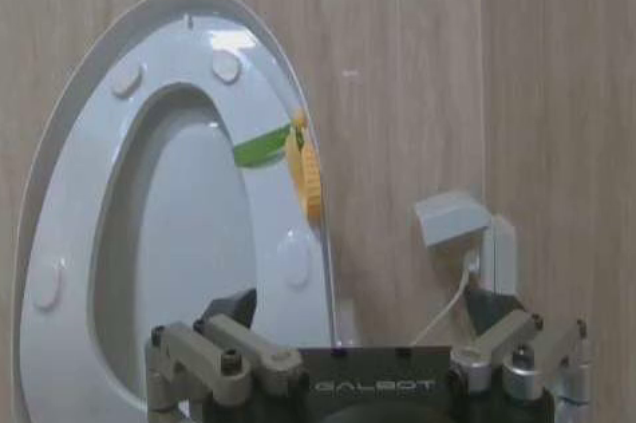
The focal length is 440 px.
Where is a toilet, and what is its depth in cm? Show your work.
Pixel: (168, 205)
Edges: (19, 229), (328, 246)
Apparent size = √((328 − 19)² + (246 − 229)²) = 309 px
Real size ≈ 36.4 cm
Distance = focal length × real size ÷ apparent size = 440 × 36.4 ÷ 309 = 51.8 cm
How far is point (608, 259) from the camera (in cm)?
43.4
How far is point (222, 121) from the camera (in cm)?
53.0
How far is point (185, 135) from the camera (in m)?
0.565
